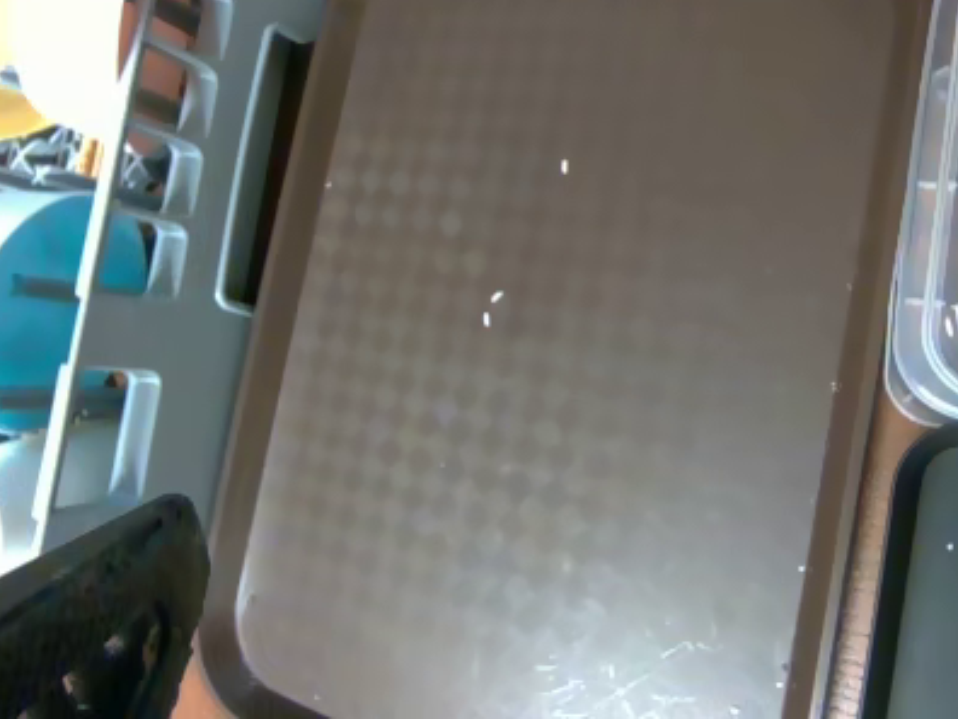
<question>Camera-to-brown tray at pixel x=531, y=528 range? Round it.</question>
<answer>13 in</answer>
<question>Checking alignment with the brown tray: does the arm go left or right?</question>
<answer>Left</answer>
